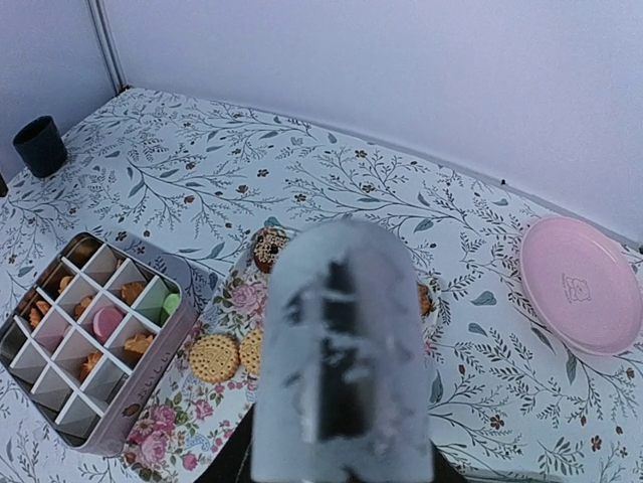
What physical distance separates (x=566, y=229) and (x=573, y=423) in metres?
0.250

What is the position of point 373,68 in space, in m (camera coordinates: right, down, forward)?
(0.074, -0.248, 0.454)

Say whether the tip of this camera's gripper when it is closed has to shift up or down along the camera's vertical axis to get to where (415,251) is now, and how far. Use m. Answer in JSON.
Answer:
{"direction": "up", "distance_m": 0.039}

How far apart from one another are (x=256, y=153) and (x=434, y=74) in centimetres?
28.2

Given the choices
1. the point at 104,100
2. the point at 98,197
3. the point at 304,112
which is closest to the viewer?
the point at 98,197

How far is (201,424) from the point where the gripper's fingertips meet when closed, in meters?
0.225

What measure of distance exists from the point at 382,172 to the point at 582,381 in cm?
37.0

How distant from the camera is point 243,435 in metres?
0.072

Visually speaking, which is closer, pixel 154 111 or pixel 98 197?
pixel 98 197

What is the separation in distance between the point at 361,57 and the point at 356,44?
21 millimetres

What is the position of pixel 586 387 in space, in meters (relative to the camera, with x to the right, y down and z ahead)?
(0.282, 0.158, 0.267)

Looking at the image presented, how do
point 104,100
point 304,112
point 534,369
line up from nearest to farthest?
point 534,369
point 304,112
point 104,100

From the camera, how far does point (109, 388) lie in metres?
0.254

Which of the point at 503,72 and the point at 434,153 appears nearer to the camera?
the point at 503,72

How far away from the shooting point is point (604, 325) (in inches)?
11.98

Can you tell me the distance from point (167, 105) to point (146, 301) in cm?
48.1

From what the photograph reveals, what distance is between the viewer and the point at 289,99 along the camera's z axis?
558 mm

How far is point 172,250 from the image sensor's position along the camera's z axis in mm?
383

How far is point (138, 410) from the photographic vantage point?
248mm

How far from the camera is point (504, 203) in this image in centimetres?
43.4

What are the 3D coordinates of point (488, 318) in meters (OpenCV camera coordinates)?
(0.176, 0.083, 0.327)

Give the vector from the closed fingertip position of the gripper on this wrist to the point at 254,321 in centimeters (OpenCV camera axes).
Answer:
(-6.8, 2.8, 23.2)

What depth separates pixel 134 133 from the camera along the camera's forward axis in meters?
0.550

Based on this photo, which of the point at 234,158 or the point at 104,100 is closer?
the point at 234,158

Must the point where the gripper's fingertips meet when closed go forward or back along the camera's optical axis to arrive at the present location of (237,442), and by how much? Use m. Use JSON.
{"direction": "back", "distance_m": 0.024}

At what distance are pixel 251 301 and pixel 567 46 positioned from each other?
0.479 m

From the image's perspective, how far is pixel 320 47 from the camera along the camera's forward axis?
0.464m
